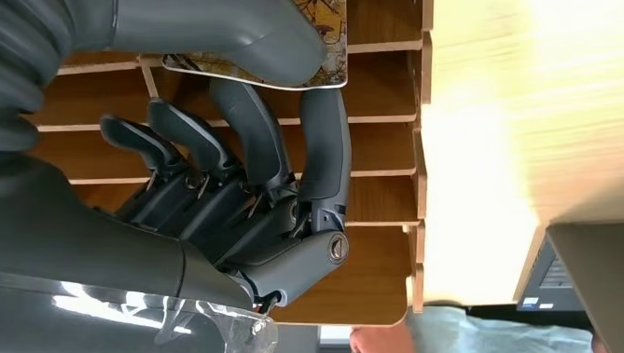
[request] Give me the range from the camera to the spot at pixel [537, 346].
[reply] 23.2 inches.
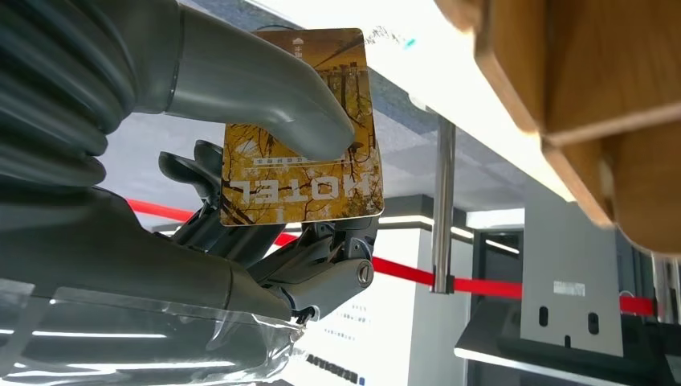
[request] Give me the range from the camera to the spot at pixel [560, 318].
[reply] 31.8 inches.
